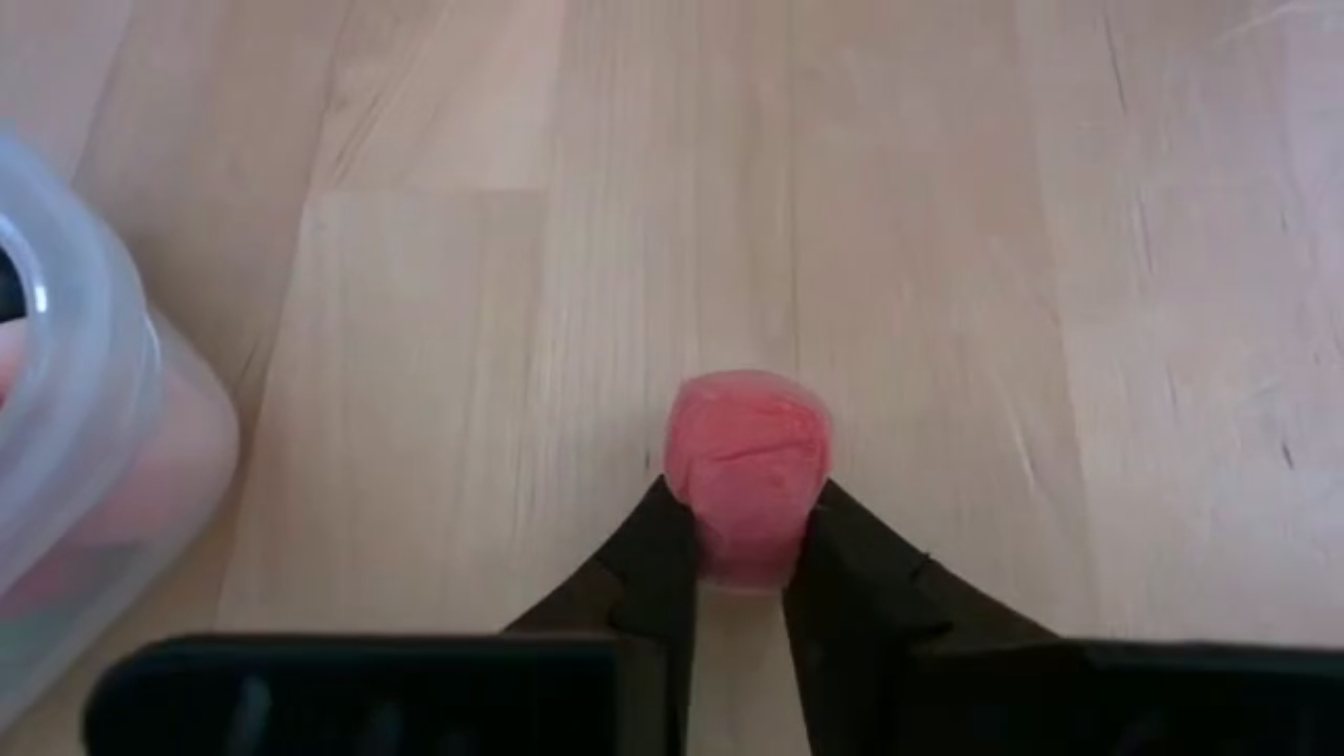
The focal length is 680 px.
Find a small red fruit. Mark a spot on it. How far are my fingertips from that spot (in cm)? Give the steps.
Where the fingertips would meet: pixel (741, 504), depth ~ 11.0 cm
Small red fruit: pixel (746, 467), depth ~ 8.8 cm
Forward = object depth - fingertip depth = 8.8 - 11.0 = -2.2 cm
Right of the fingertips ~ -0.1 cm
Down from the fingertips ~ -0.8 cm
Straight-line distance = sqrt(forward**2 + right**2 + down**2) = sqrt((-2.2)**2 + (-0.1)**2 + (-0.8)**2) = 2.3 cm
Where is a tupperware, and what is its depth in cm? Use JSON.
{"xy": [87, 454], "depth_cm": 6.7}
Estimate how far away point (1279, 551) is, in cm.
10.4
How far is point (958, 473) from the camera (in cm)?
10.9
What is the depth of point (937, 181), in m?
0.123
